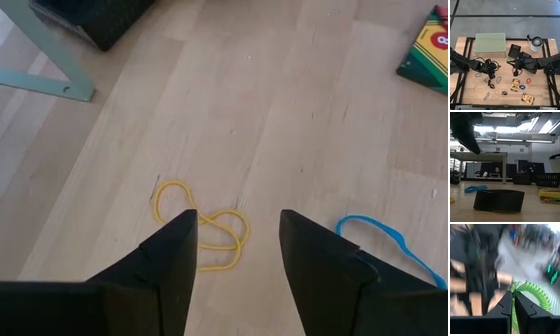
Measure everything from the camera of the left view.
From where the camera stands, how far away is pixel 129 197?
0.763 feet

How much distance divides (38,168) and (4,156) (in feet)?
0.124

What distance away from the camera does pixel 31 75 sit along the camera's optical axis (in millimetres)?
281

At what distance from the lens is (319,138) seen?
238 millimetres

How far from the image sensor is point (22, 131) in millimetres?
261

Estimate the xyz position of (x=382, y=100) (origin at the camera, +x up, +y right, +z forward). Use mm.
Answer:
(54, 125, 245)

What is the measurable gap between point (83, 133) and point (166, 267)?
0.745 feet

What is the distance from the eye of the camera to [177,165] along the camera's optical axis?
239 millimetres

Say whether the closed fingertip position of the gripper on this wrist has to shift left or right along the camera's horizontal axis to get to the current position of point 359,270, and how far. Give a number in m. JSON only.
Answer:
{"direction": "right", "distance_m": 0.024}

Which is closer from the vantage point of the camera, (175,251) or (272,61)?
(175,251)

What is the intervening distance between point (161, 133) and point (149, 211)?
0.066 m

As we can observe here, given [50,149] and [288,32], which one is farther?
[288,32]

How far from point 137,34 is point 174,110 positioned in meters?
0.095

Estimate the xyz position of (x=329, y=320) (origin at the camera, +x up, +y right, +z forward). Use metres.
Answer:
(-0.036, 0.025, 0.072)

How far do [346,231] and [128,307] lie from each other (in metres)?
0.200

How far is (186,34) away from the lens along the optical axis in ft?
0.930

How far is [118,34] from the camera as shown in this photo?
0.280 meters

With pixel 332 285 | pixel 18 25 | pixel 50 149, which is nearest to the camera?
pixel 332 285

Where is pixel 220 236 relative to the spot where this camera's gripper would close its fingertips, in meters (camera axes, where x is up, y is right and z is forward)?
(-0.029, -0.007, 0.108)

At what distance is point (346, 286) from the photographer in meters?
0.064

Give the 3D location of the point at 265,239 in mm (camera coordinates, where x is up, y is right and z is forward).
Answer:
(-51, 29, 215)

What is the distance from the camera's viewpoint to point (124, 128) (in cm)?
25.4

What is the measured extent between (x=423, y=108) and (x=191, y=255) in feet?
0.771

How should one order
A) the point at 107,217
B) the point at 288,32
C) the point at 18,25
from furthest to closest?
1. the point at 288,32
2. the point at 107,217
3. the point at 18,25

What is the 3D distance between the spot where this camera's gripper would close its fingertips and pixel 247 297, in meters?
0.115

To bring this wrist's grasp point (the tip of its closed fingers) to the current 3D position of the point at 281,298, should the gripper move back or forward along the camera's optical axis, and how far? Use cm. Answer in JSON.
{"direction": "forward", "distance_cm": 9.1}

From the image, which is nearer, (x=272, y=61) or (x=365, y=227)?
(x=365, y=227)
